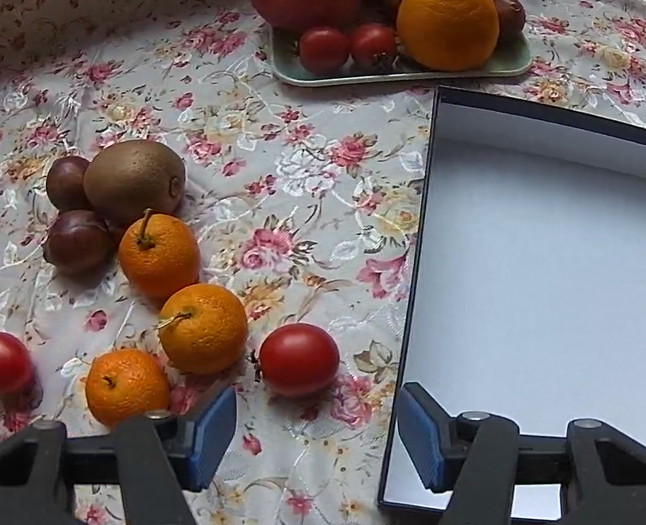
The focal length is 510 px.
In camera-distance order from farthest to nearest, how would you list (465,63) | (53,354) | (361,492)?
1. (465,63)
2. (53,354)
3. (361,492)

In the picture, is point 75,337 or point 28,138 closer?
point 75,337

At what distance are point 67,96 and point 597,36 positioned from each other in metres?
0.416

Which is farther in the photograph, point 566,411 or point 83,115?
point 83,115

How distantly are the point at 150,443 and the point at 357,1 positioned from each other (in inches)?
12.63

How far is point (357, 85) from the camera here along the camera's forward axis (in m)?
0.323

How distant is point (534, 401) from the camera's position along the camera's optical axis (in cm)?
21.9

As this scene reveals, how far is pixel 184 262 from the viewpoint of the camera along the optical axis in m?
0.242

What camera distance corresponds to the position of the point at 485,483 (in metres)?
0.068

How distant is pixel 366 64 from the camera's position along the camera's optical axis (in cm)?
31.0

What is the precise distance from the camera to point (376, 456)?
0.704 ft

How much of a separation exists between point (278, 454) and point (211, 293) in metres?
0.079

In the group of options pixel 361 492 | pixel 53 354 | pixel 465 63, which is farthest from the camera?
pixel 465 63

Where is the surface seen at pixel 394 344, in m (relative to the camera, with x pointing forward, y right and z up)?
(0.239, 0.034, -0.039)

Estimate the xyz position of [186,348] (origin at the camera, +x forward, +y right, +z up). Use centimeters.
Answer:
(21.4, -5.9, -3.7)

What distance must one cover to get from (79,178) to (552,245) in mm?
267

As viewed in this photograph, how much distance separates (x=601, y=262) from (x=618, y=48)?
21.0 centimetres

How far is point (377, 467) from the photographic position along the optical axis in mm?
212

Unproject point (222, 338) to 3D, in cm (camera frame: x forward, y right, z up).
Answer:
(21.7, -4.4, -3.3)

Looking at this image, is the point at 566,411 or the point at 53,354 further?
the point at 53,354

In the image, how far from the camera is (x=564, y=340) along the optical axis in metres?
0.232

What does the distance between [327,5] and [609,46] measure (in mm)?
216

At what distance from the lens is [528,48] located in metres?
0.320
